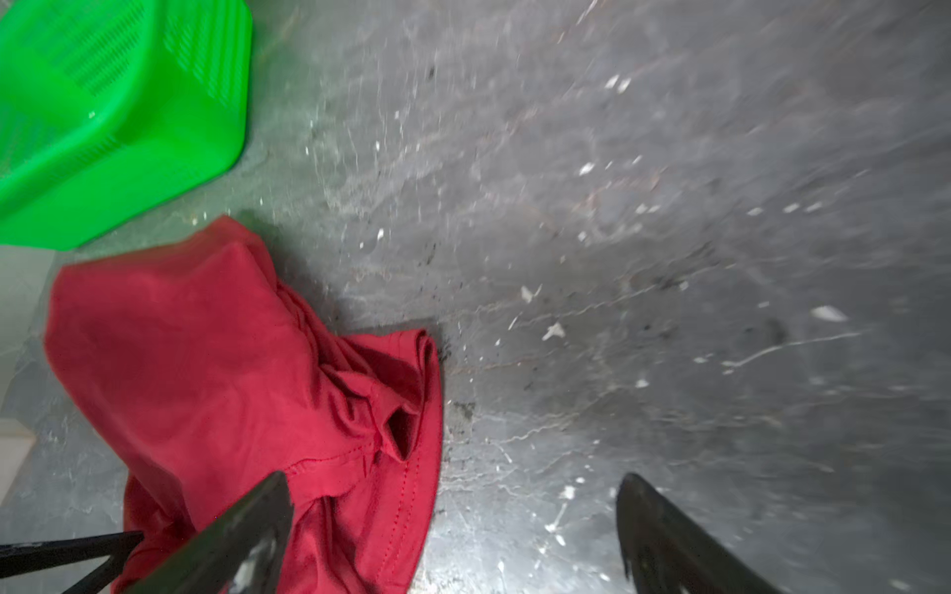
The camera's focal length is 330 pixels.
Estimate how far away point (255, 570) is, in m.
0.078
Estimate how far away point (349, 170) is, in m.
0.258
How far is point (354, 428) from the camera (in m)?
0.177
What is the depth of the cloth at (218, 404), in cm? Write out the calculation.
Real span: about 20.5 cm
Edge pixels: (76, 404), (441, 406)
Apparent span = sqrt((441 - 76)^2 + (406 - 404)^2) = 365 px
Distance from the camera = focal length * real span / apparent span = 330 * 20.5 / 365 = 18.5 cm
